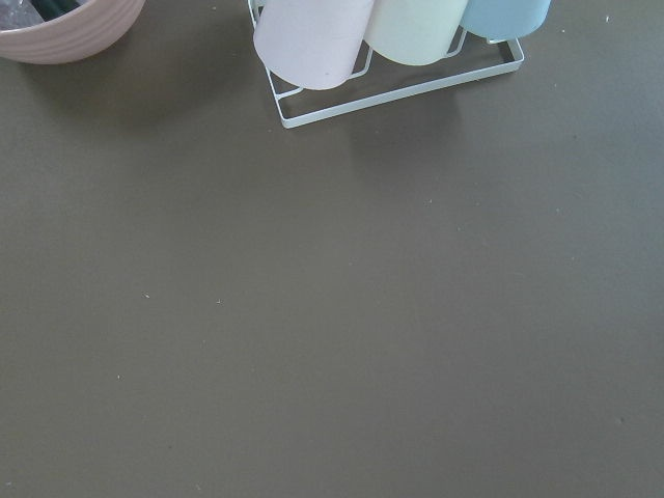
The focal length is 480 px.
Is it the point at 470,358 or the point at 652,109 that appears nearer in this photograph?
the point at 470,358

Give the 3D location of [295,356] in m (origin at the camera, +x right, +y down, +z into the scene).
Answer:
(-0.030, 0.083, 0.384)

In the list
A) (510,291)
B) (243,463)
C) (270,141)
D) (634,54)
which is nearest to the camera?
(243,463)

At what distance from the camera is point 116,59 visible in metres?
0.440

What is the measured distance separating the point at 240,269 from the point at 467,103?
0.251 meters

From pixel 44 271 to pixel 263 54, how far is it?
0.820 ft

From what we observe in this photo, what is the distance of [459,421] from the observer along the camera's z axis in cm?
37.5

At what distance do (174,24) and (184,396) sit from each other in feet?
1.099

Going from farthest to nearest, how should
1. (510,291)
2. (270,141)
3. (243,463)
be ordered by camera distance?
(270,141) → (510,291) → (243,463)

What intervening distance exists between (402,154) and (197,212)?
0.603 feet

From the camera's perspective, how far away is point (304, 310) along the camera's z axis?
15.43 inches

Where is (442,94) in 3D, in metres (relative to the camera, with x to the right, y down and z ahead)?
(0.100, -0.143, 0.439)

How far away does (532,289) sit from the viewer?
40.0 centimetres

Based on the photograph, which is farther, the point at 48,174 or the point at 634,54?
the point at 634,54

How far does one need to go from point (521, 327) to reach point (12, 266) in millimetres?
419

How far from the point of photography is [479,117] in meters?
0.435

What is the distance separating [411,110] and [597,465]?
32.7 cm

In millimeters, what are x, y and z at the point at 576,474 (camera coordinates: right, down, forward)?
(187, 171, 368)

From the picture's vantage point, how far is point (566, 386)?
38.3 cm

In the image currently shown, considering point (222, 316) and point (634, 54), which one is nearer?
point (222, 316)

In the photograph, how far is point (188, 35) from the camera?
0.447 metres

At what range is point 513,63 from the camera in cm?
43.4

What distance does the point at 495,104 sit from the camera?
1.439 ft
